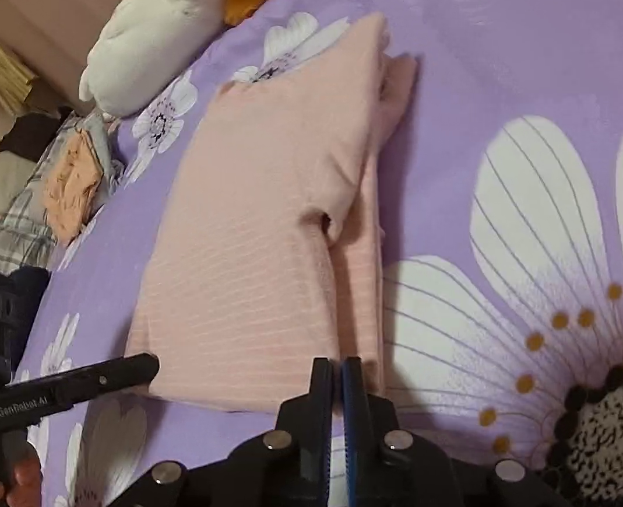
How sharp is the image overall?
Slightly soft and grainy
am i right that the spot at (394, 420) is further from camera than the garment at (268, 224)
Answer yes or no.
no
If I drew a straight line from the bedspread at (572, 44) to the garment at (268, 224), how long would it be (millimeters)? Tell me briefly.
About 204 mm.
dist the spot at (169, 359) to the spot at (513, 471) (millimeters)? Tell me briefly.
Estimated: 177 mm.
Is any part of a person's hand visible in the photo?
Yes, some fingers can be seen at the lower left edge.
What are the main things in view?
A folded pink garment on a purple floral bedsheet, a black gripper, a white cushion-like object and a pile of cloth items at the left.
